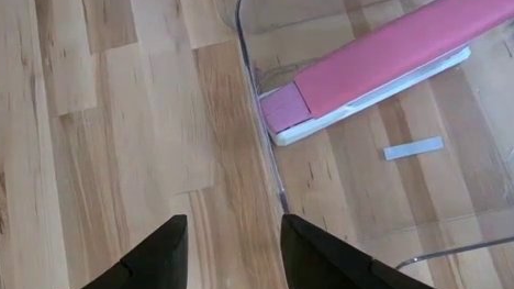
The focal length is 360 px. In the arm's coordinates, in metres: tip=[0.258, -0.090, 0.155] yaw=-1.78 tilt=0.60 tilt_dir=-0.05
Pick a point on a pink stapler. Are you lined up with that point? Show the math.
Pink stapler: at (397, 51)
Where the gripper would land, going straight down: (242, 243)
Offset right in the image ≈ 0.096 m
Offset up in the image ≈ 0.112 m
Image right, in the arm's axes = (cos(yaw), sin(yaw)) = (cos(-1.78), sin(-1.78)) = (-0.208, -0.978)
Image up, in the arm's axes = (-sin(yaw), cos(yaw)) = (0.978, -0.208)
Move = offset right · image right + offset up · image up = 0.096 · (-0.208, -0.978) + 0.112 · (0.978, -0.208) = (0.090, -0.117) m
Goal = tip + move = (0.258, -0.090) + (0.090, -0.117) = (0.348, -0.207) m
Length of the move = √(0.090² + (-0.117)²) = 0.148 m
Lined up (within 0.02 m)? 0.148 ≥ 0.02, so no
